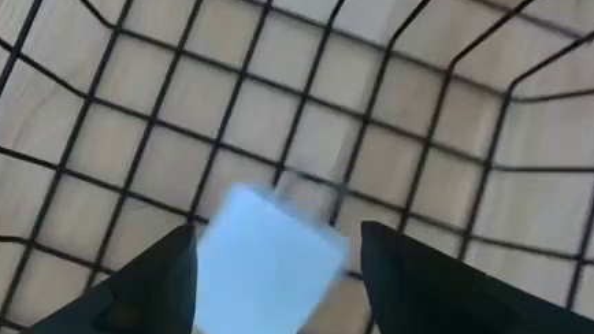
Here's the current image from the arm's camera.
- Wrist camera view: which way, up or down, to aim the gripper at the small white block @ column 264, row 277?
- down
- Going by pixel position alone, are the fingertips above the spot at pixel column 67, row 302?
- yes
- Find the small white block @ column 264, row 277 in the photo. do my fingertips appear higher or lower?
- higher
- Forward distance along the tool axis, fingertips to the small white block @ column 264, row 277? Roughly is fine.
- 2 cm
